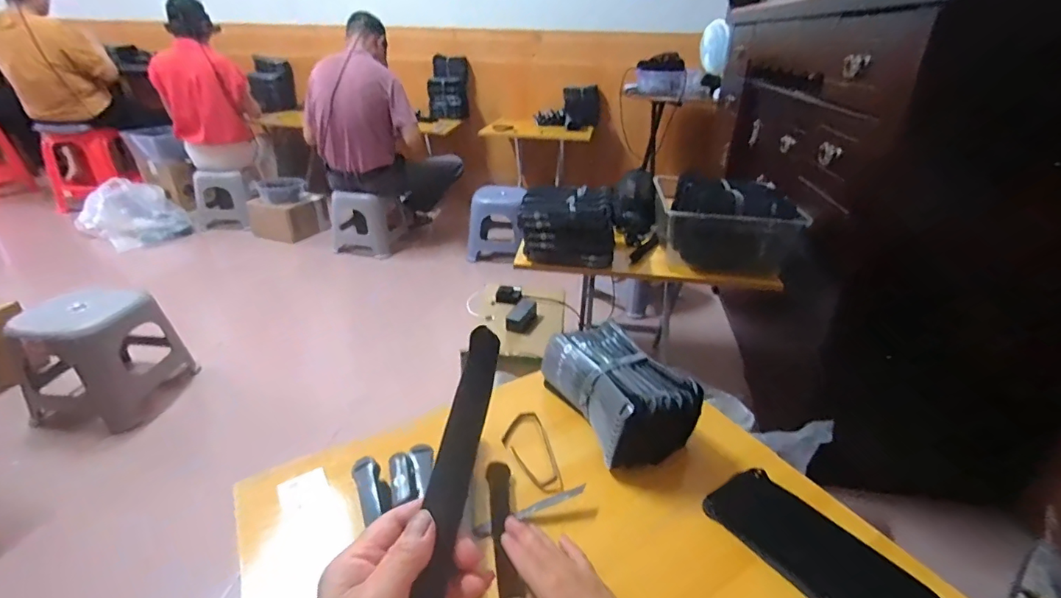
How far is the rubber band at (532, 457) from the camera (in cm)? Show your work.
Edge pixels: (517, 415), (552, 493)
Actual size ≈ 10.9 cm
Size in the image = √((552 − 517)² + (493 − 415)²) = 85 px
Focal length ≈ 480 px
Distance from the camera = focal length × actual size / size in the image = 480 × 10.9 / 85 = 61.6 cm
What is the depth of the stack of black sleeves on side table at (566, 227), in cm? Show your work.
Edge pixels: (517, 223), (615, 223)
Actual size ≈ 22.6 cm
Size in the image = 615 − 517 = 98 px
Distance from the camera = focal length × actual size / size in the image = 480 × 22.6 / 98 = 110.7 cm
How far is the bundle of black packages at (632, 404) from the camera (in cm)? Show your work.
Edge pixels: (563, 332), (661, 461)
Actual size ≈ 21.8 cm
Size in the image = √((661 − 563)² + (461 − 332)²) = 162 px
Distance from the camera = focal length × actual size / size in the image = 480 × 21.8 / 162 = 64.6 cm
